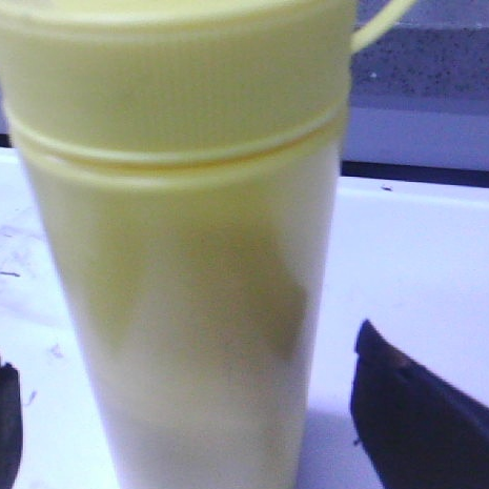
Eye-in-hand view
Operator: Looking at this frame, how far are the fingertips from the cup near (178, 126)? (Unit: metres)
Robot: 0.062 metres
